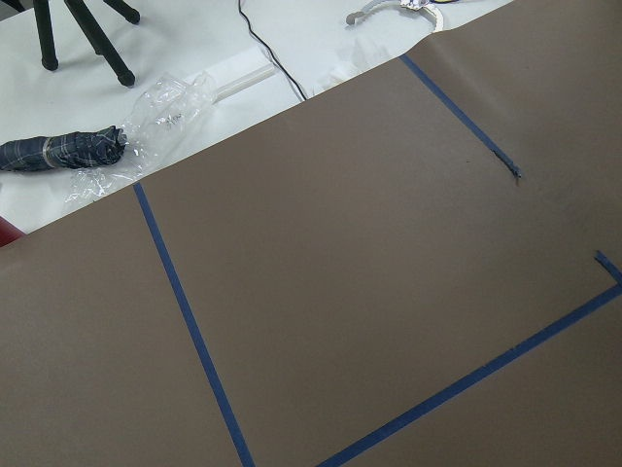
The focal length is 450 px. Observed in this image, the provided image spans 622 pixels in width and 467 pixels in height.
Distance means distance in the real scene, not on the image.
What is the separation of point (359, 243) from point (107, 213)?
0.315 meters

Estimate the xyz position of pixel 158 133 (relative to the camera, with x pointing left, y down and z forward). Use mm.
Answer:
(244, -164, 724)

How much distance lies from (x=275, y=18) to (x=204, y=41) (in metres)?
0.142

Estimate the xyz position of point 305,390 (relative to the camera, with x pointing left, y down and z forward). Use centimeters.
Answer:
(0.6, 14.9, 43.6)

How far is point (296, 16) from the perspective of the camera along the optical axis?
862mm

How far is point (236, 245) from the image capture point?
0.520 m

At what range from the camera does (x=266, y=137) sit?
59.1 cm

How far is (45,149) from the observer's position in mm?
709

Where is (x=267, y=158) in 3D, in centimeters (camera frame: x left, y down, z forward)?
(5.6, -9.9, 57.4)

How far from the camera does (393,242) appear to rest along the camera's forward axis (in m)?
0.499

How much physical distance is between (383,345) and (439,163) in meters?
0.231

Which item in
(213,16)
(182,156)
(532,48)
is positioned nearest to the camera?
(532,48)

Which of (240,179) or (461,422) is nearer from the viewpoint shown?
(461,422)

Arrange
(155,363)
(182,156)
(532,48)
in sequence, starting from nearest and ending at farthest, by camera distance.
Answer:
1. (155,363)
2. (532,48)
3. (182,156)

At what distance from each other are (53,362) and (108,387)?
72 mm

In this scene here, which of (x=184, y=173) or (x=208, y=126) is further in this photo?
(x=208, y=126)

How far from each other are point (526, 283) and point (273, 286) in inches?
10.29

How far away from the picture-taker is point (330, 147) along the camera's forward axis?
0.571 metres

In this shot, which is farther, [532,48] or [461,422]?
[532,48]

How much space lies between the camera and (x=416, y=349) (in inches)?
17.40

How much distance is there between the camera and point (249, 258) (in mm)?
510

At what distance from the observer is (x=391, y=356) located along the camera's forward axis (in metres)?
0.442

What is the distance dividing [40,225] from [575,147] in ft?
2.451
